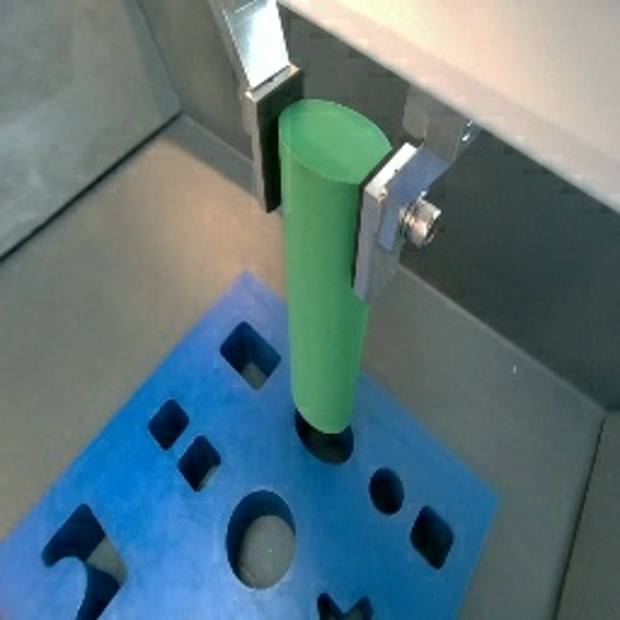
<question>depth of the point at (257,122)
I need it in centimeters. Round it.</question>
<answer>Around 13 cm.</answer>
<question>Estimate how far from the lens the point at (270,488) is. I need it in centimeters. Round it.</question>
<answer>Around 24 cm.</answer>
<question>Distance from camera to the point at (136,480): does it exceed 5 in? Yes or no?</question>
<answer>Yes.</answer>
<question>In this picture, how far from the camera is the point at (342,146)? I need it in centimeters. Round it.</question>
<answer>Around 12 cm.</answer>
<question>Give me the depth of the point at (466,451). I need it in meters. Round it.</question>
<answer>Around 0.30 m.</answer>
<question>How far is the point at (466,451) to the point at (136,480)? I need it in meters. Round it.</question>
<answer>Around 0.25 m.</answer>
